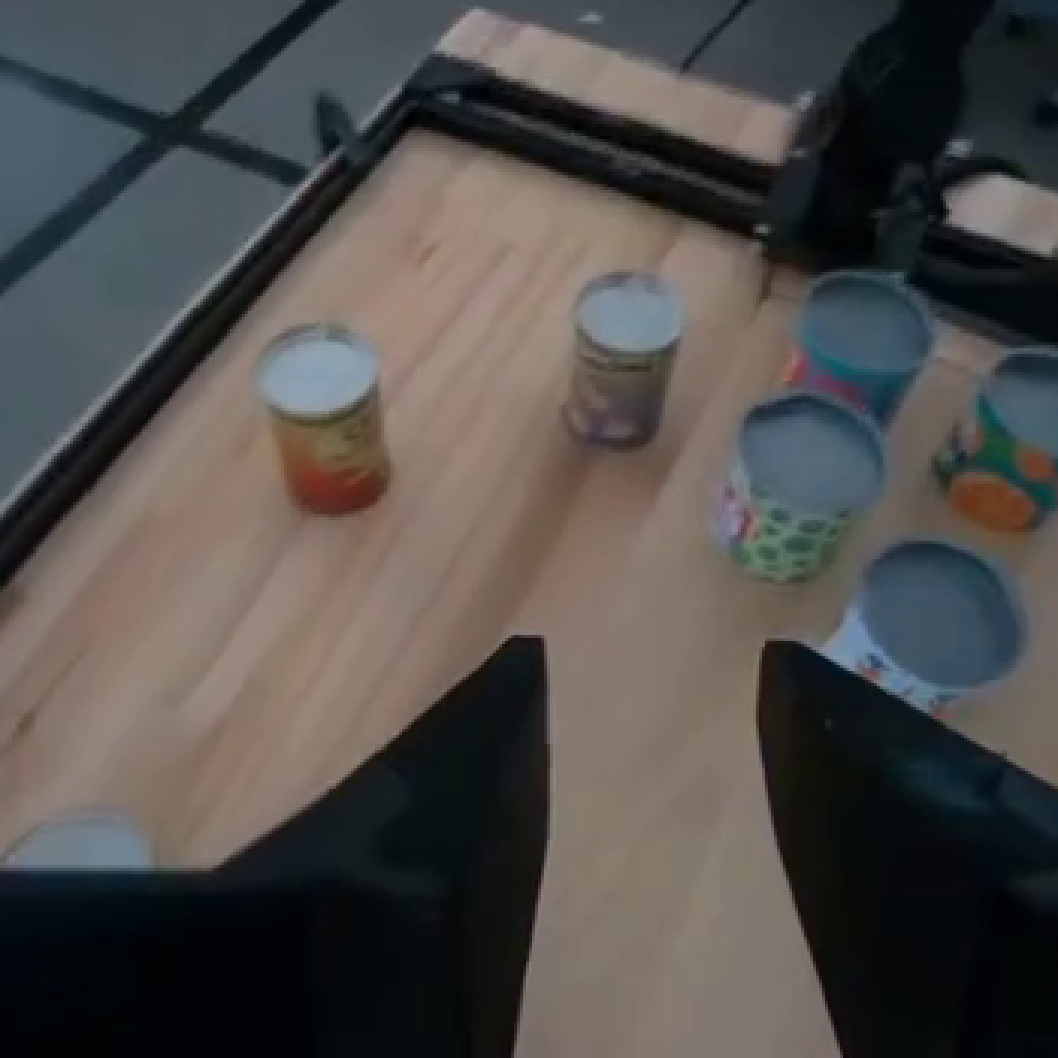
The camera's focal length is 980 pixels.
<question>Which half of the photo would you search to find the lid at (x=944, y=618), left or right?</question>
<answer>right</answer>
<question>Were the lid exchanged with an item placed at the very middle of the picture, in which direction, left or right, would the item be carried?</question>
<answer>right</answer>
